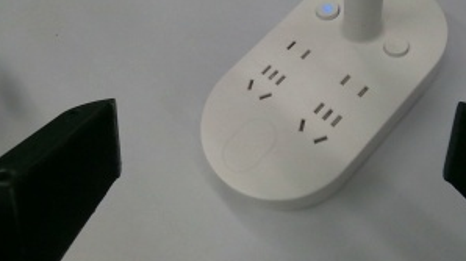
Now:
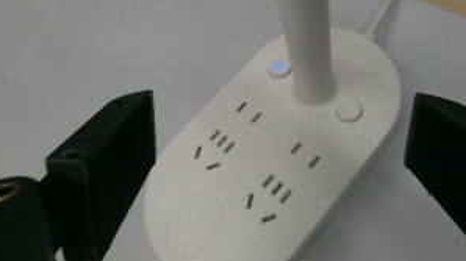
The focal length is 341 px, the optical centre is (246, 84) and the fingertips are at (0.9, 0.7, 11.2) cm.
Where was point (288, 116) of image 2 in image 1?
[337, 52]
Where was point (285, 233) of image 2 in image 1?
[336, 152]
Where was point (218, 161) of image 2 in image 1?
[270, 92]
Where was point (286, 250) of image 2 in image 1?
[337, 167]
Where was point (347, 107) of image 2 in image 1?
[395, 43]
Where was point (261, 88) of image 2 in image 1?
[310, 28]
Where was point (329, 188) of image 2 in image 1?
[378, 113]
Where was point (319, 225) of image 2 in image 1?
[368, 148]
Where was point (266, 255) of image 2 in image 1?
[318, 171]
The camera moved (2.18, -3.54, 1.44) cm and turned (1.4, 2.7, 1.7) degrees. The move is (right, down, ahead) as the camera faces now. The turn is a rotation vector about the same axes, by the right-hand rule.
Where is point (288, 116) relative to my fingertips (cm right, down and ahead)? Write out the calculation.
Same point in image 1: (337, 52)
Lens distortion: small
With the camera's turn undone = (337, 52) rotated by (-1.4, -2.7, -1.7) degrees = (319, 58)
Disparity in y = 58 - 116 = -58 px
Pixels from centre = 58 - 84 = -26 px
Depth = (focal length * move down - pixels from centre * move ahead) / disparity = (341 * (-3.54) - (-26) * 1.44) / (-58) = (-1207.14 - (-37.44)) / (-58) = -1169.7 / (-58) = 20.2 cm
Right of the camera = (x - centre x) * depth / focal length = (288 - 246) * 20.2 / 341 = 2.5 cm
Down from the camera = (y - centre y) * depth / focal length = (116 - 84) * 20.2 / 341 = 1.9 cm
From the fingertips = (right, down, depth) - fingertips = (2.5, 1.9, 20.2) - (0.9, 0.7, 11.2) = (1.6, 1.2, 9.0) cm
Between the fingers? no
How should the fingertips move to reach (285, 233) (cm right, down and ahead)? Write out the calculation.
Same point in image 1: (336, 152)
Lens distortion: small
With the camera's turn undone = (336, 152) rotated by (-1.4, -2.7, -1.7) degrees = (321, 157)
Disparity in y = 157 - 233 = -76 px
Pixels from centre = 157 - 84 = 73 px
Depth = (focal length * move down - pixels from centre * move ahead) / disparity = (341 * (-3.54) - 73 * 1.44) / (-76) = (-1207.14 - 105.12) / (-76) = -1312.26 / (-76) = 17.3 cm
Right of the camera = (x - centre x) * depth / focal length = (285 - 246) * 17.3 / 341 = 2.0 cm
Down from the camera = (y - centre y) * depth / focal length = (233 - 84) * 17.3 / 341 = 7.6 cm
From the fingertips = (right, down, depth) - fingertips = (2.0, 7.6, 17.3) - (0.9, 0.7, 11.2) = (1.1, 6.9, 6.1) cm
Between the fingers? no
